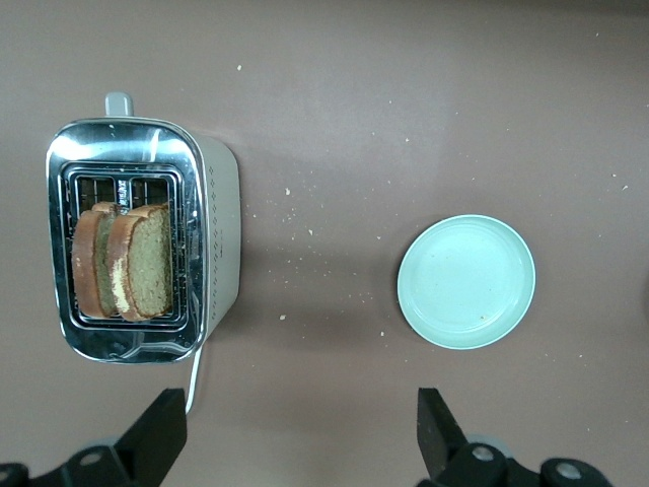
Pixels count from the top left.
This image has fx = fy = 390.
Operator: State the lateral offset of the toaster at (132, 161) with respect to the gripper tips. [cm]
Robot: 17.5 cm left, roughly.
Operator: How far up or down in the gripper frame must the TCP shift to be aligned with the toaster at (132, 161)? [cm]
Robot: You'd move 12.5 cm up.
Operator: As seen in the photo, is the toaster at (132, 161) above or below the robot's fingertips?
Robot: In the photo, the toaster at (132, 161) is above the robot's fingertips.
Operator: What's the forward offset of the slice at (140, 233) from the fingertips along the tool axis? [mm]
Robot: 187 mm.
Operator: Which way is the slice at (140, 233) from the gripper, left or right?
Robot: That's left.
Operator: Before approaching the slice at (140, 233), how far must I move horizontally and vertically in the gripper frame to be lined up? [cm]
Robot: You'd move 15.6 cm left and 5.8 cm up.
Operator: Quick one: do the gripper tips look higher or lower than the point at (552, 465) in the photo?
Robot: In the photo, the gripper tips appear higher than the point at (552, 465).
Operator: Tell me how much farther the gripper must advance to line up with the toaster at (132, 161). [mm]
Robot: The toaster at (132, 161): 216 mm.
